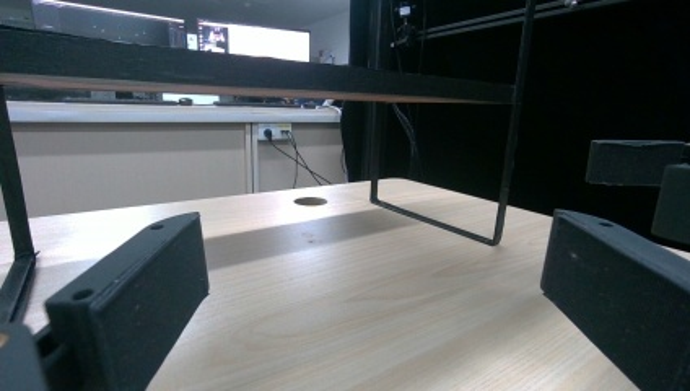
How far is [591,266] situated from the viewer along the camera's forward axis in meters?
0.08

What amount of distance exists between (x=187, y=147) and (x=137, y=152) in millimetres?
198

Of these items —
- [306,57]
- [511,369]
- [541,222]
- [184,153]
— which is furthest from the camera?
[306,57]

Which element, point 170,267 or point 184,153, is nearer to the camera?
point 170,267

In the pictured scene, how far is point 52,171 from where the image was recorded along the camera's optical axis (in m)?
1.25

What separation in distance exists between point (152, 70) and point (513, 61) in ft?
3.91

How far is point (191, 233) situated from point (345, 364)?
0.21 meters

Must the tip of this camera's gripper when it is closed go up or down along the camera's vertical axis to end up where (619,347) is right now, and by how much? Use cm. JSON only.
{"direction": "down", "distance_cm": 2.5}

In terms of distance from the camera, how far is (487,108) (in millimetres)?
1226

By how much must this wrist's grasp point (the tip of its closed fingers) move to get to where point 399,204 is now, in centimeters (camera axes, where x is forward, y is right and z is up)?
(60.0, 10.4, -1.2)

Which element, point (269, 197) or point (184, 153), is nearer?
point (269, 197)

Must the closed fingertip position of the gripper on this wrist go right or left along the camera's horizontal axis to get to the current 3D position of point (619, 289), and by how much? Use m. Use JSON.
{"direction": "right", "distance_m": 0.047}

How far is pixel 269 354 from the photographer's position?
0.27 meters

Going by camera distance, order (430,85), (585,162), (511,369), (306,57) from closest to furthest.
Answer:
(511,369) < (430,85) < (585,162) < (306,57)

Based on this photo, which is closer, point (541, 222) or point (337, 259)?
point (337, 259)

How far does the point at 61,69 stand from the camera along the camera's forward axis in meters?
0.22

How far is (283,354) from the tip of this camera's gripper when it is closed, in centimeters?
20.2

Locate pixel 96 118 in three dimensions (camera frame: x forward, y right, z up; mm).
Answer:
(1276, -897, 281)

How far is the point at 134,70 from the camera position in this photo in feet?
0.80

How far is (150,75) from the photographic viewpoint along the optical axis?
249 millimetres

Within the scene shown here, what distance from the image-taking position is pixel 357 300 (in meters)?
0.35

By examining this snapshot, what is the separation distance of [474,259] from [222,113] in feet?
4.62

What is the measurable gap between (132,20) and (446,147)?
1615mm

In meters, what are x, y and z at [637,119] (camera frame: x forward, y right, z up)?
(0.903, 0.761, 0.195)

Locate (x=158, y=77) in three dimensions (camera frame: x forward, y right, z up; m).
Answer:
(0.252, -0.132, 0.085)

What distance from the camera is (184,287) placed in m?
0.09

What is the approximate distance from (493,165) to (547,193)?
0.20 meters
